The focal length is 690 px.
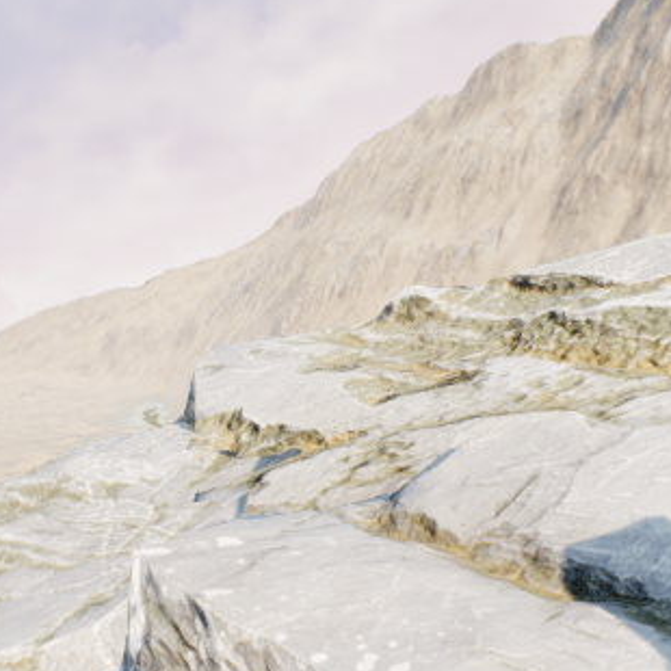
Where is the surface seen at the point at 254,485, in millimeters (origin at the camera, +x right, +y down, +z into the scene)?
(-1455, 2681, 11777)

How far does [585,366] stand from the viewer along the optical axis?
11655 millimetres

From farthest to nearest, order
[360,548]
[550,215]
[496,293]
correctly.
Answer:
[550,215], [496,293], [360,548]

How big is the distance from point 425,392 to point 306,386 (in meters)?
2.78

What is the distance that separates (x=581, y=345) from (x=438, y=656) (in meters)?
8.36

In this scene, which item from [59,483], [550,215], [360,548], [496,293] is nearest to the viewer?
[360,548]

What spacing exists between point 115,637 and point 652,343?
9.57m

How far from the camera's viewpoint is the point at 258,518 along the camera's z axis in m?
8.42

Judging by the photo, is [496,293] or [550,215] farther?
[550,215]

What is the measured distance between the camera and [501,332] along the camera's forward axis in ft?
46.8

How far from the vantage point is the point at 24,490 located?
48.5 ft

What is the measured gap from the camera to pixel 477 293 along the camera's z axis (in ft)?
51.8

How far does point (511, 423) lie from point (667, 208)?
144 ft

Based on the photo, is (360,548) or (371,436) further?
(371,436)

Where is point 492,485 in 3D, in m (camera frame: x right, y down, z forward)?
(1.75, 1.77, 7.97)

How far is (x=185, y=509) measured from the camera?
38.6 feet

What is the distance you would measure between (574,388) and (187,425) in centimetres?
903

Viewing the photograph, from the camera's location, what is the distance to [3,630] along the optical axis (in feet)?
30.4

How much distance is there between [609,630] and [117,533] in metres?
8.51

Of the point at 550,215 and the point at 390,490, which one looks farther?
the point at 550,215

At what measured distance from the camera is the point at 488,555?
7.25 m

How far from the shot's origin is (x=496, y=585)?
6632 millimetres

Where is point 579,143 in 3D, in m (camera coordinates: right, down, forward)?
(22.59, -17.49, 71.56)
